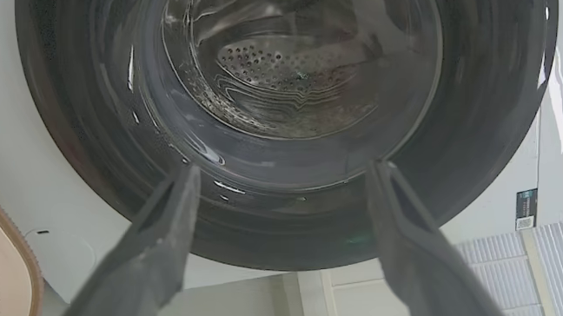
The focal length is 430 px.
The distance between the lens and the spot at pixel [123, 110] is 44.9 centimetres.
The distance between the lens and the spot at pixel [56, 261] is 63.3 centimetres.
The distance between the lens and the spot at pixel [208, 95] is 50.7 centimetres.
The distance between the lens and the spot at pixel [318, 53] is 46.4 centimetres.
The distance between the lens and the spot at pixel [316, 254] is 51.7 centimetres.
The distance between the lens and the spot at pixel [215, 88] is 50.0 centimetres.
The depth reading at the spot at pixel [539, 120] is 45.6 centimetres.
